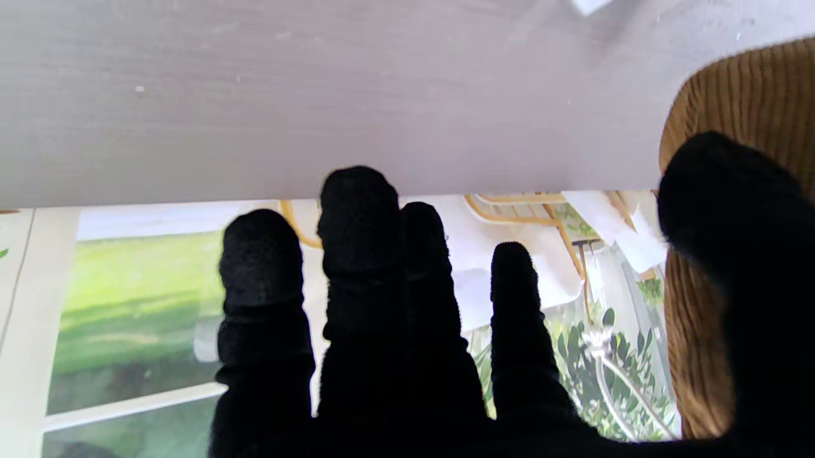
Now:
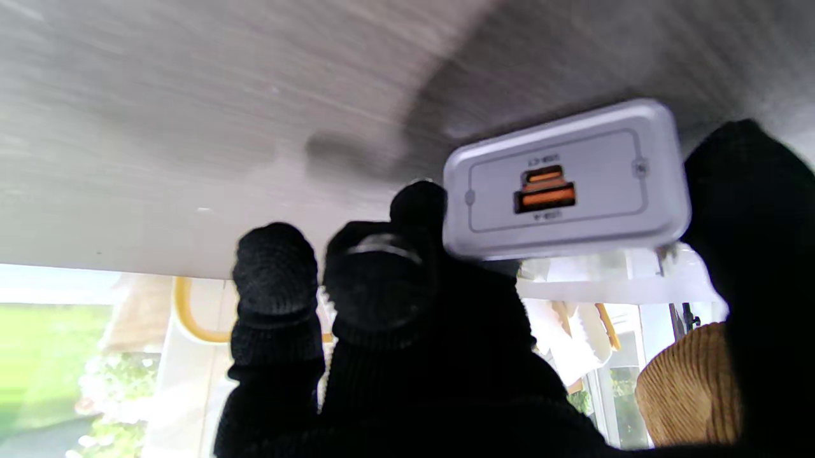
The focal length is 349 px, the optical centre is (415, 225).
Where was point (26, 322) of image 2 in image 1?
[185, 245]
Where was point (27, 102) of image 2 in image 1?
out of view
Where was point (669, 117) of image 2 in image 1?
out of view
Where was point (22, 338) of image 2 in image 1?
[186, 256]
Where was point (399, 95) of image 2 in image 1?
out of view
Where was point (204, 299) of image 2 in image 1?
[304, 218]
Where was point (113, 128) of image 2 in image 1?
out of view
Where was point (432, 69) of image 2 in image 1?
out of view
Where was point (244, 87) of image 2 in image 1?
out of view
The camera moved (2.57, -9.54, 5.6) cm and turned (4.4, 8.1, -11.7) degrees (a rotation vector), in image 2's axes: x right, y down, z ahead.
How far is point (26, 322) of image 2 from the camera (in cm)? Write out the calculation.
Match in image 1: (185, 245)
Lens distortion: too large to triangulate
Estimated depth ≈ 30.7 cm
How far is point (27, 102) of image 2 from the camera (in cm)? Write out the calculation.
Match in image 1: out of view, so can't triangulate
Estimated depth ≈ 7.0 cm
